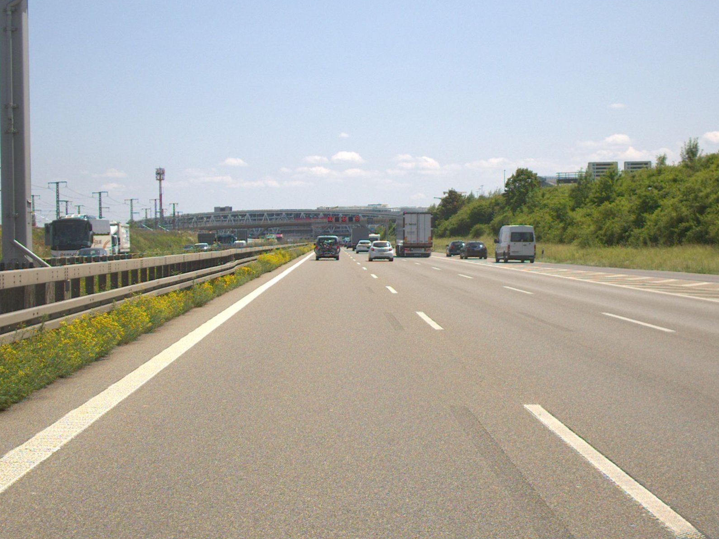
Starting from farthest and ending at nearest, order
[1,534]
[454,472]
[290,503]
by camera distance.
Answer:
[454,472] → [290,503] → [1,534]

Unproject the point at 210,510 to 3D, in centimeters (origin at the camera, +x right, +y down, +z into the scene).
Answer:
(-81, 131, 848)

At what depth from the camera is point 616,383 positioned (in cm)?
1581

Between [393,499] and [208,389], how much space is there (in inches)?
250

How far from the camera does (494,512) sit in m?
8.55

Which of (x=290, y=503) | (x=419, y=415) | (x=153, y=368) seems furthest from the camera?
(x=153, y=368)

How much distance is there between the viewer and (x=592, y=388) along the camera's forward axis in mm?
15388

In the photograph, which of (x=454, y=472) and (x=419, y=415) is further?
(x=419, y=415)

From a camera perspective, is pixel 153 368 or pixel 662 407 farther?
pixel 153 368

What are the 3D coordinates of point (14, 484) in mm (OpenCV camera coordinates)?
(-2078, 1286, 9338)

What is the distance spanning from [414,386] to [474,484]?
19.8 feet

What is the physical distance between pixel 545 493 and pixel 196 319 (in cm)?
1801

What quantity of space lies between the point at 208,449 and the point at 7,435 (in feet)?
5.53

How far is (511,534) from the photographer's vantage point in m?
7.85

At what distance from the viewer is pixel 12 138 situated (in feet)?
80.1

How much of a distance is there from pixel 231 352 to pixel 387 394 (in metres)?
5.35

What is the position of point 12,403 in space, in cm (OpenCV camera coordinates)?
(-295, 113, 1316)

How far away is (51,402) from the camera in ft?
45.3

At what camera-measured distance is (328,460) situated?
10350 millimetres

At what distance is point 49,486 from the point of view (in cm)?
924

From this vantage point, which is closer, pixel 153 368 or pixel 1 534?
pixel 1 534

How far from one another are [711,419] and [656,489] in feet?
12.1

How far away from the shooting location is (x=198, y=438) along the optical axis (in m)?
11.5
